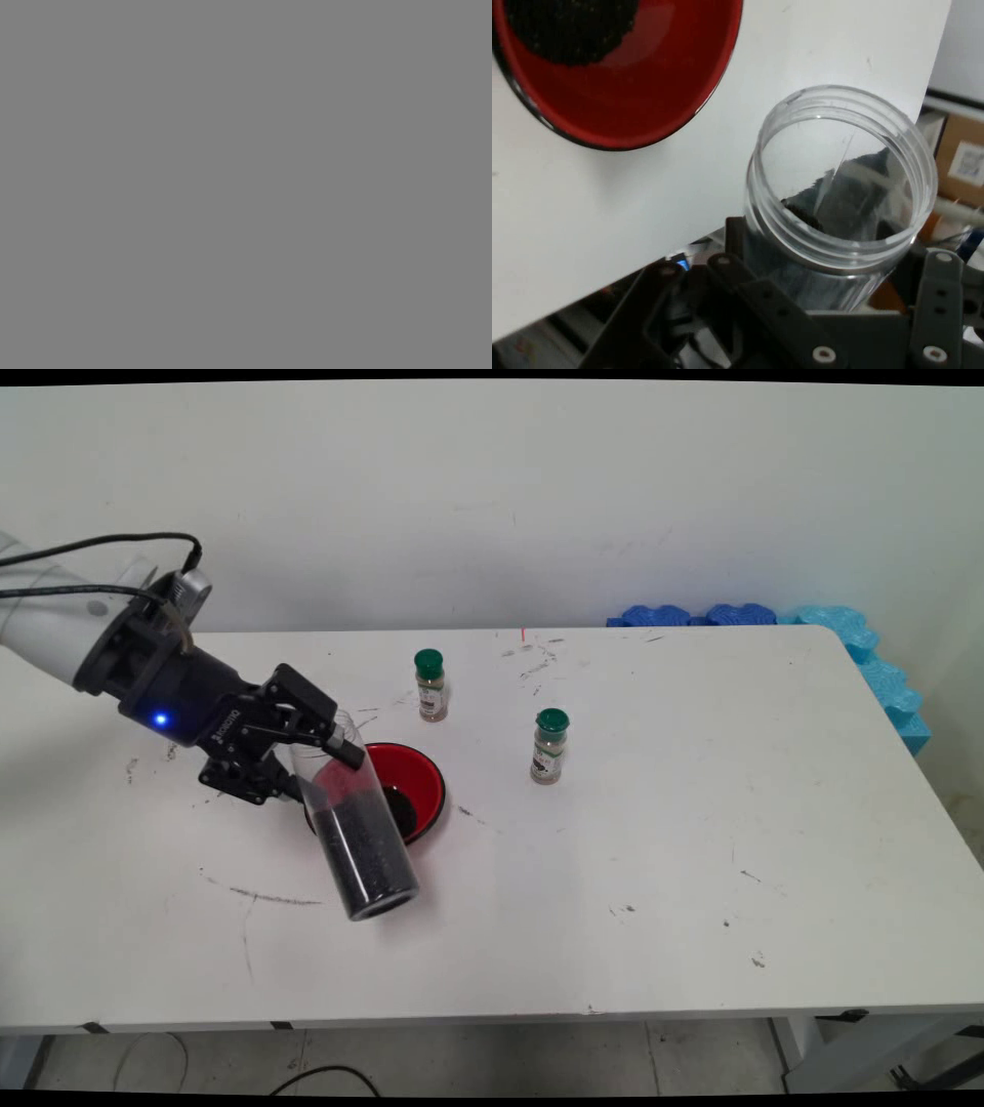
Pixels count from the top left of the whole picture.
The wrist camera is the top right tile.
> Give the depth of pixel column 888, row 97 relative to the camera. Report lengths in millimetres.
The camera is 687 millimetres from pixel column 888, row 97.
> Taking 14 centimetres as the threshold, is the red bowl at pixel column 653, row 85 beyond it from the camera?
Yes
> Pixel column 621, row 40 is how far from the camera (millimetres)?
Maybe 295 millimetres.
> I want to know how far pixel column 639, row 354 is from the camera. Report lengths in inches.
Pixel column 639, row 354 sits about 4.0 inches away.
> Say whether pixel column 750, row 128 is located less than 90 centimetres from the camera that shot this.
Yes
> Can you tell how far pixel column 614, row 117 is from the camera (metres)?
Close to 0.267 metres.
